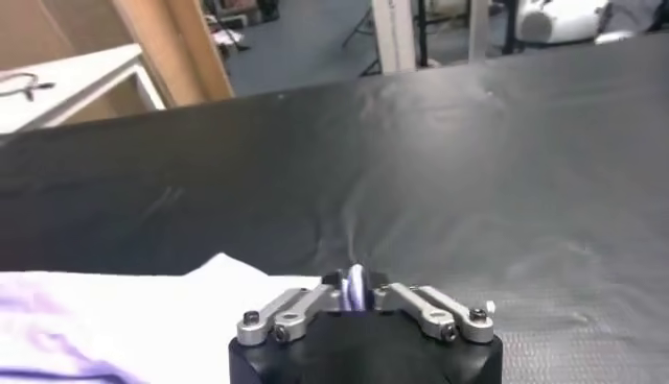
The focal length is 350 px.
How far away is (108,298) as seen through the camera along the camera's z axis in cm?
27.0

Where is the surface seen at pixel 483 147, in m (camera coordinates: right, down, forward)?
(0.140, -0.048, 0.328)

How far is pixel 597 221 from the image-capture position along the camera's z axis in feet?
0.785

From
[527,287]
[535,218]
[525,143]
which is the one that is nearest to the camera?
[527,287]

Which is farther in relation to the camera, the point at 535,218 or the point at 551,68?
the point at 551,68

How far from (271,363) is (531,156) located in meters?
0.282

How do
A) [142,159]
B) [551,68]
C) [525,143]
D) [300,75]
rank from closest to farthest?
[525,143], [551,68], [142,159], [300,75]

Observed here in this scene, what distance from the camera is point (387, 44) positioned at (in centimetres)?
112.6

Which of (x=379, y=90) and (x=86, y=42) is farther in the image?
(x=86, y=42)

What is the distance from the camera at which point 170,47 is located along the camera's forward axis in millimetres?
2061

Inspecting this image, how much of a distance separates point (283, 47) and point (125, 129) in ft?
10.978

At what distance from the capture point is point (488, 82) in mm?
420

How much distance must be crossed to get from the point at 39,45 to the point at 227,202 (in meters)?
2.385

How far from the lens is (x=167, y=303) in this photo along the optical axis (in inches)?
10.10

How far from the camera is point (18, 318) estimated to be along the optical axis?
0.894 feet

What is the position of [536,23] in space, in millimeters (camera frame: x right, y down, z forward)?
(1295, -1130, 2206)

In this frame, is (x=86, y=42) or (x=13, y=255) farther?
(x=86, y=42)

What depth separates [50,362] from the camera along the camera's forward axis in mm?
233

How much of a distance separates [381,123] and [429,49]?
8.462ft

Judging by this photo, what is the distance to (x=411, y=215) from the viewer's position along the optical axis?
282 millimetres

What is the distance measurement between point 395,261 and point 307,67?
2953 mm

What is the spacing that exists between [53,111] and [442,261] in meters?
0.998

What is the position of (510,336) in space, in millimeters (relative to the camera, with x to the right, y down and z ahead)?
(99, 79, 194)
